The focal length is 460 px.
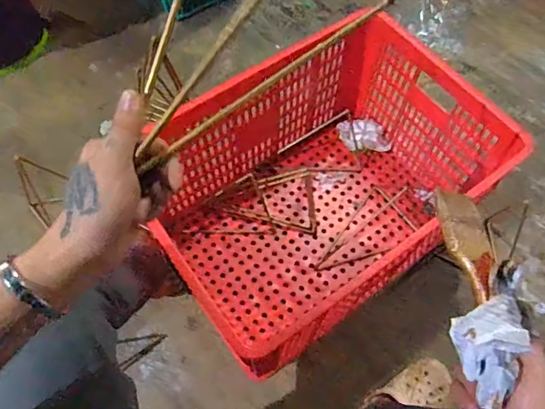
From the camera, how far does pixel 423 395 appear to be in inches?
32.47

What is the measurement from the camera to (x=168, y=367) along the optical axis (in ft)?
2.882

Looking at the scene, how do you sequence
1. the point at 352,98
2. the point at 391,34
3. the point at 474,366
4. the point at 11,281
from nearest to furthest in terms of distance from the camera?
1. the point at 11,281
2. the point at 474,366
3. the point at 391,34
4. the point at 352,98

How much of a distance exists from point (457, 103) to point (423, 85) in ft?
0.274

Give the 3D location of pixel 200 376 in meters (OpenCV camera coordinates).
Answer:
(-0.143, 0.342, 0.917)

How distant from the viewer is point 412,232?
997mm

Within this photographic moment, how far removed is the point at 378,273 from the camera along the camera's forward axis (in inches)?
37.41

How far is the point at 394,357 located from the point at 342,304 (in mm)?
154

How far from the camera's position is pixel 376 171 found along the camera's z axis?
108.7cm

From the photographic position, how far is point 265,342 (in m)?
0.902

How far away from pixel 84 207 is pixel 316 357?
2.329 ft

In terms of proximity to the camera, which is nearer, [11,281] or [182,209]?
[11,281]

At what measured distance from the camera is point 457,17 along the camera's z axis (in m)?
1.298

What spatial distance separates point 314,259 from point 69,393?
0.615 meters

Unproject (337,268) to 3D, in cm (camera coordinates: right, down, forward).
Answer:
(13.7, 13.5, 97.6)

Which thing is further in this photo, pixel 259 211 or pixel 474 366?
pixel 259 211

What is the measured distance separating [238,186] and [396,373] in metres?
0.515

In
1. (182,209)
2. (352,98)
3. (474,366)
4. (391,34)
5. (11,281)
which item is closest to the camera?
(11,281)

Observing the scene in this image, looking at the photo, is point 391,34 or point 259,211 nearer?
point 391,34

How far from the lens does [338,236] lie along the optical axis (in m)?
1.017

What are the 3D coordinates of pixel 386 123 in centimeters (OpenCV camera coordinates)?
(26.6, -18.9, 107.3)

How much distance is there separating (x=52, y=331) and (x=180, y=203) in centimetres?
52.6

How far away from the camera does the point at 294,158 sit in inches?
43.46
